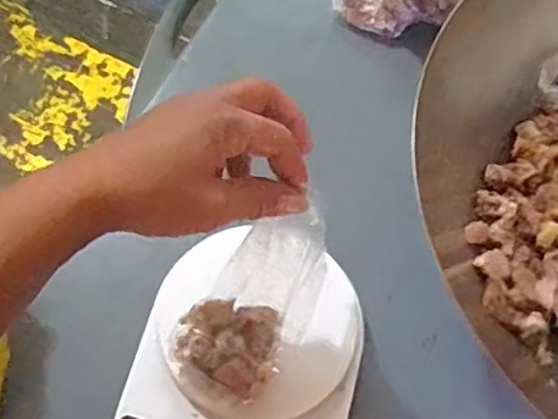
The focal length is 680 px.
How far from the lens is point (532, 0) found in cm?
53.9

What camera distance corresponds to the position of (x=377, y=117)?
1.957 ft

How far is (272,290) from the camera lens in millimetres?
429

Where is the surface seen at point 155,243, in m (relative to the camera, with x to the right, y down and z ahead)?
(-0.097, 0.027, 0.534)

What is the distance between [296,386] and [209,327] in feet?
0.238

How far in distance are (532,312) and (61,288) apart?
1.126 feet

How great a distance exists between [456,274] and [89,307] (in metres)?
0.275

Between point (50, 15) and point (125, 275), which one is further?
point (50, 15)

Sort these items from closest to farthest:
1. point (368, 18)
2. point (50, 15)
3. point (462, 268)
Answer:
point (462, 268) < point (368, 18) < point (50, 15)

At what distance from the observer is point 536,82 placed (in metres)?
0.552

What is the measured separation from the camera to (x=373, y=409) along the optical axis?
1.565 ft

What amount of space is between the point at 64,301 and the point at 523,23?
1.366ft

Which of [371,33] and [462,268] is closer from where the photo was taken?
[462,268]

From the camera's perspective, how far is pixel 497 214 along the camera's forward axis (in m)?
0.500

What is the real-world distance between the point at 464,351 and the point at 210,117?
276 mm

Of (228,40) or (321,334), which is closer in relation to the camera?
(321,334)

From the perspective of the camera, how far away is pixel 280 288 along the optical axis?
16.91 inches

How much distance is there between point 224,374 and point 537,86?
1.094ft

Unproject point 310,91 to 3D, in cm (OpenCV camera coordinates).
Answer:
(2.8, -10.5, 60.9)

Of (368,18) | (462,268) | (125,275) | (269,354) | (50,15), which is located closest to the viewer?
(269,354)

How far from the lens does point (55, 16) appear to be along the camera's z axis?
65.83 inches

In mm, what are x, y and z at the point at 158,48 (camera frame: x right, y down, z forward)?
(-115, -152, 644)

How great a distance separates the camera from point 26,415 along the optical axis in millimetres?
477
